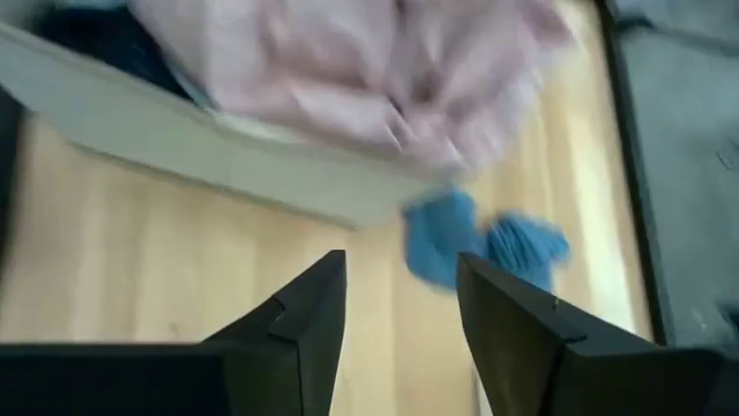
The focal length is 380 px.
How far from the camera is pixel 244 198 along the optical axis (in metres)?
0.362

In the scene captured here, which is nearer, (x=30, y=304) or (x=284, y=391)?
(x=284, y=391)

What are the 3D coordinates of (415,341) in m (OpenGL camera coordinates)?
(0.052, -0.137, -0.390)

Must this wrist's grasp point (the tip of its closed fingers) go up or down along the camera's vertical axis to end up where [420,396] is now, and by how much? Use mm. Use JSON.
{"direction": "down", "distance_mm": 172}

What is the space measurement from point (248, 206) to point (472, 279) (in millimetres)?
304

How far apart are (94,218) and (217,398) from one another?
36.3 centimetres

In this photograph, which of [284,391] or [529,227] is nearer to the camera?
[284,391]

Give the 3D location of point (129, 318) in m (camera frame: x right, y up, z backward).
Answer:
(-0.198, -0.092, -0.315)

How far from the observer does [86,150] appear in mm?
329

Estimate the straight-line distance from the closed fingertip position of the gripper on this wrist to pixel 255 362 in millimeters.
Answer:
72

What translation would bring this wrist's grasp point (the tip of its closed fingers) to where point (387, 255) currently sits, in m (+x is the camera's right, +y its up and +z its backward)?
(0.013, -0.030, -0.289)

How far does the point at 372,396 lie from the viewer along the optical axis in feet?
1.199

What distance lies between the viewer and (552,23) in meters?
0.245

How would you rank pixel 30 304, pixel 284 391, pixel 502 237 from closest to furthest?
pixel 284 391 → pixel 30 304 → pixel 502 237

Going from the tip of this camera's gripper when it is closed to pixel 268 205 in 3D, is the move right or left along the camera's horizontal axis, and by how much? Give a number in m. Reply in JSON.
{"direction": "left", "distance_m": 0.105}

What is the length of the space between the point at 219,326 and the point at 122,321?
7.7 centimetres

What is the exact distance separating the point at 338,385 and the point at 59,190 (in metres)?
0.303

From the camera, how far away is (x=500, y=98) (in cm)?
24.9

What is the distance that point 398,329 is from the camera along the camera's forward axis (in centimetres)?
38.8

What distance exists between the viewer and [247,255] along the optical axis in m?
0.354

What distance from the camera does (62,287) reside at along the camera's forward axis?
1.007 ft

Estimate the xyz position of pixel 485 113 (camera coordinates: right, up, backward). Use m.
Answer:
(0.080, 0.063, -0.248)

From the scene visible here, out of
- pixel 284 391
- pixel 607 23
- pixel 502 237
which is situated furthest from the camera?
pixel 607 23

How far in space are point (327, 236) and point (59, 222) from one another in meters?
0.231

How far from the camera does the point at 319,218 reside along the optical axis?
1.228 feet

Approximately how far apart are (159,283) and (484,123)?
29.6cm
